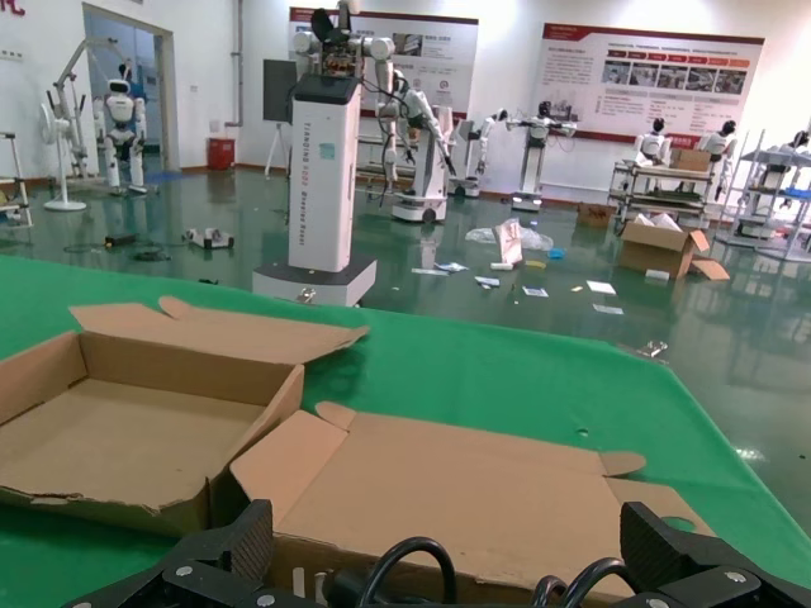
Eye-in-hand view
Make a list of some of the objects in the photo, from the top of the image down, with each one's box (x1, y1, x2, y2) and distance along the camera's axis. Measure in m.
white humanoid robot: [252, 0, 397, 307]; 2.678 m
wall poster board: [289, 8, 478, 118]; 6.359 m
wall poster board: [536, 24, 764, 147]; 6.244 m
white humanoid robot: [379, 70, 455, 223]; 5.147 m
white humanoid robot: [96, 80, 147, 195]; 5.613 m
white humanoid robot: [506, 101, 577, 212]; 6.413 m
white standing fan: [39, 104, 86, 212]; 5.032 m
white humanoid robot: [450, 109, 508, 198]; 6.531 m
white humanoid robot: [635, 118, 672, 167]; 6.246 m
white humanoid robot: [697, 120, 738, 201]; 5.860 m
red bin: [208, 138, 236, 171]; 6.745 m
open cardboard box: [618, 223, 730, 280]; 4.534 m
clear plastic bag: [465, 227, 554, 251]; 5.112 m
white mobile robot: [184, 228, 234, 250]; 4.037 m
open cardboard box: [0, 298, 367, 536]; 0.462 m
open cardboard box: [231, 403, 711, 604]; 0.360 m

